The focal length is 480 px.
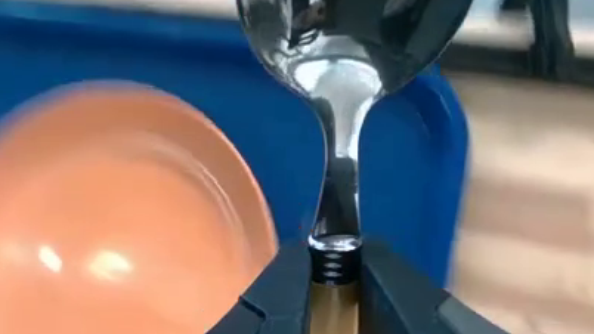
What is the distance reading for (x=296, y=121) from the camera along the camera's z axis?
0.336 meters

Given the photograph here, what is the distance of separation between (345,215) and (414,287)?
23 mm

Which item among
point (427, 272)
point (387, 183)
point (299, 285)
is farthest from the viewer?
point (387, 183)

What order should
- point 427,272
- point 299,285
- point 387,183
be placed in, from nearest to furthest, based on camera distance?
point 299,285 < point 427,272 < point 387,183

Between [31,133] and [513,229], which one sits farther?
[31,133]

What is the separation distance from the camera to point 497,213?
29.7 centimetres

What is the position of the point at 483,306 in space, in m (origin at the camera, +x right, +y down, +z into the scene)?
(0.112, 0.084, 0.289)

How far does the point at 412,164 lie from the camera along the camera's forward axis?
0.314 m

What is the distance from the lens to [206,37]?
337mm

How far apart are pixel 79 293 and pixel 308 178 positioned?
7.21 inches

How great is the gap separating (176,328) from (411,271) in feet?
0.875

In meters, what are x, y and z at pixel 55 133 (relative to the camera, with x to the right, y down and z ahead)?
(-0.176, -0.024, 0.343)

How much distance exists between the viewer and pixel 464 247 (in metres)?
0.297

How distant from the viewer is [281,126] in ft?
1.108

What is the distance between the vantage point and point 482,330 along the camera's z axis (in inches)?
2.58

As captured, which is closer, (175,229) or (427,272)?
(427,272)

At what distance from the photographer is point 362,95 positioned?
9.4 centimetres

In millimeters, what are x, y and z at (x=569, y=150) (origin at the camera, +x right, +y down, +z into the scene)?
(166, -10, 296)

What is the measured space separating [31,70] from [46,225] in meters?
0.135

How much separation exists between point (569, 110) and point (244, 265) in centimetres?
22.6

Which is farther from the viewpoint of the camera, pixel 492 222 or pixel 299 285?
pixel 492 222

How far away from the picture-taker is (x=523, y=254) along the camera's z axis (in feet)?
0.951

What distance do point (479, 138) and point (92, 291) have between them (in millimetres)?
283
